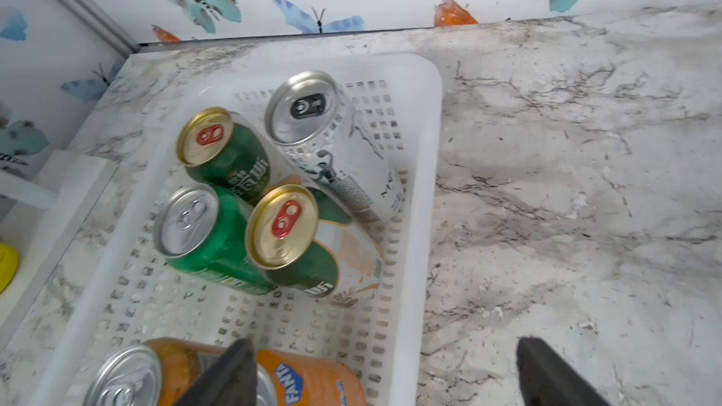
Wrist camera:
- the silver can at pixel (317, 130) observed depth: 205 mm.
- greater camera distance (the white basket, the bright green can at pixel (203, 216)): The white basket.
- width of the silver can at pixel (317, 130): 48 mm.
